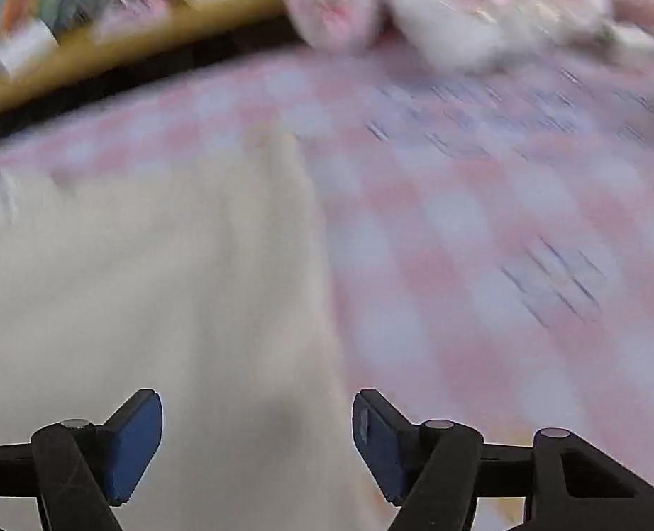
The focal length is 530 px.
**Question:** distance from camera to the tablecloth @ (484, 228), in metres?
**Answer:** 0.242 metres

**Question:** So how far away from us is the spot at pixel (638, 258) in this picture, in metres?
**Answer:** 0.219 metres

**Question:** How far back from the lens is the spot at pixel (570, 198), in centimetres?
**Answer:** 24.6 centimetres

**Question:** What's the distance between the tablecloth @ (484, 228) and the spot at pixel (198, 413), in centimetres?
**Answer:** 15.2 centimetres

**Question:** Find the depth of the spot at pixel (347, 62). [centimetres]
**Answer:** 34.2 centimetres

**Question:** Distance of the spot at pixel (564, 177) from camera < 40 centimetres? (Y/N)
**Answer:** Y

